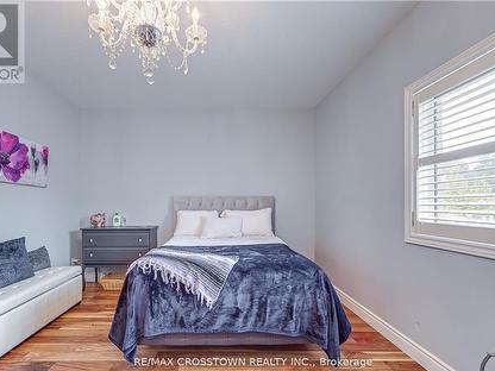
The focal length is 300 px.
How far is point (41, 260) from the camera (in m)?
3.424
